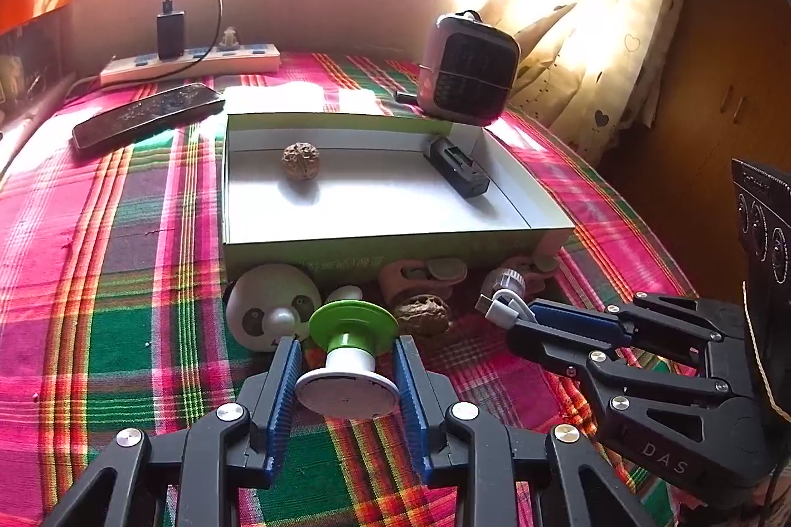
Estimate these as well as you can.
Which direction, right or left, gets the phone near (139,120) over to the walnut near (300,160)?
right
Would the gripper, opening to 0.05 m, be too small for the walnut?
no
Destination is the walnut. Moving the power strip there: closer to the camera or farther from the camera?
closer
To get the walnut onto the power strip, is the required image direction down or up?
up
